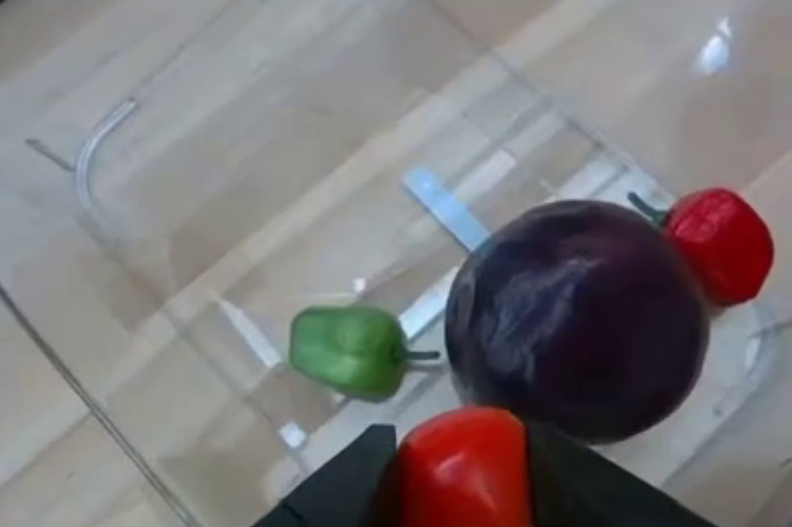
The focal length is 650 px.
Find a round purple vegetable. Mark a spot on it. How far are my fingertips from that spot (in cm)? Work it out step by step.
Where the fingertips would meet: at (461, 458), depth ≈ 11.0 cm
Round purple vegetable: at (580, 321), depth ≈ 15.8 cm
Ahead = object depth − fingertip depth = 15.8 − 11.0 = 4.8 cm
Right of the fingertips ≈ 3.4 cm
Down from the fingertips ≈ -2.5 cm
Distance = √(ahead² + right² + down²) = √(4.8² + 3.4² + (-2.5)²) = 6.4 cm
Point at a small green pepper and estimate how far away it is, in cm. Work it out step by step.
Position in the image: (347, 352)
Edge pixels: (295, 320), (405, 372)
Size in pixels = √((405 − 295)² + (372 − 320)²) = 122 px
True size ≈ 3.7 cm
Distance = focal length × true size ÷ size in pixels = 650 × 3.7 ÷ 122 = 19.7 cm
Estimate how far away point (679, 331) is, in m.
0.157
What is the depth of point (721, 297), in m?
0.184
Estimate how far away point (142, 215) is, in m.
0.234
